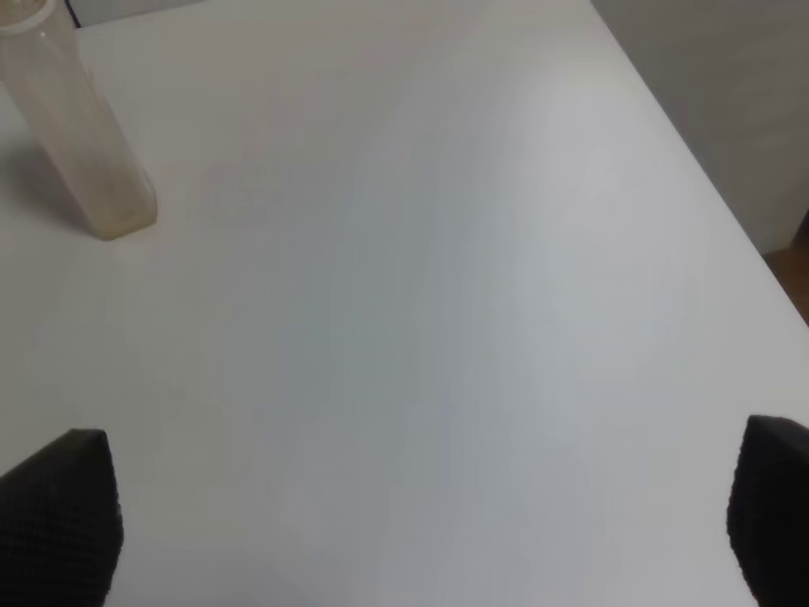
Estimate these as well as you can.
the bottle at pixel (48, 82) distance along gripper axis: 320 mm
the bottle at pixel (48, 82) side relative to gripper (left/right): Left
